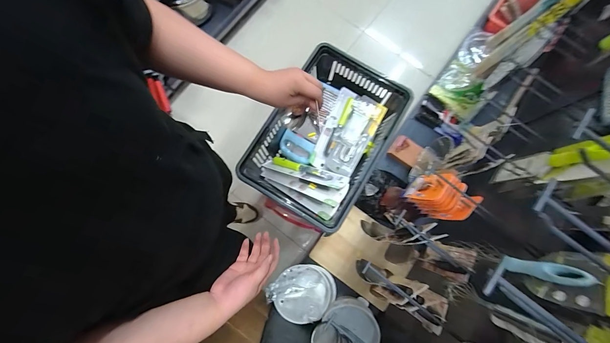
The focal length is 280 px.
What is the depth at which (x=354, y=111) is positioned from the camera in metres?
0.87

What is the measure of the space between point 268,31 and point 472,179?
166.2cm

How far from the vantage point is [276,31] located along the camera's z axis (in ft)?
6.14

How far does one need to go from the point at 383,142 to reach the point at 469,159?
0.721 ft

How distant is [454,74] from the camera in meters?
1.39

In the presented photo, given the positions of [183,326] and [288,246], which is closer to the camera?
[183,326]

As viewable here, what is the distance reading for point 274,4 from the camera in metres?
1.78

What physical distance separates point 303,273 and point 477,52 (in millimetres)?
1445

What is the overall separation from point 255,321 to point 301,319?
179mm

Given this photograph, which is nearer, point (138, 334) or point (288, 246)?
point (138, 334)

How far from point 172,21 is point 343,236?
1.06 metres

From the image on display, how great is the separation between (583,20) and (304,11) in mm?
1436

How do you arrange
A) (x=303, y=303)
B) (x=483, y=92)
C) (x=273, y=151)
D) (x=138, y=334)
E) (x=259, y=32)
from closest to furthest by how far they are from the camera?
(x=138, y=334), (x=273, y=151), (x=303, y=303), (x=483, y=92), (x=259, y=32)

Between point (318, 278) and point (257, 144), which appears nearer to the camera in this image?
point (257, 144)

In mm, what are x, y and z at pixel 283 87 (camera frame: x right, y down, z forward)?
(-38, -147, 483)

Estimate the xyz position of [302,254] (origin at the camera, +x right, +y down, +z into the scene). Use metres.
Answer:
(-0.013, 0.418, 1.385)

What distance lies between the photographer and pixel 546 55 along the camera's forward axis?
33.55 inches

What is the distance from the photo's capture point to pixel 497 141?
0.69m

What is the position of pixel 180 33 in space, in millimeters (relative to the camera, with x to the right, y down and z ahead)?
(-196, -216, 434)

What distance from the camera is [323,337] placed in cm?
82.6

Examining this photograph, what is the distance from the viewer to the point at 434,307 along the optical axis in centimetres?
59.7

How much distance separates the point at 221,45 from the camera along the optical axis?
475mm

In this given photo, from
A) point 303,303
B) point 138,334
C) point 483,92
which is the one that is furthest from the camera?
point 483,92
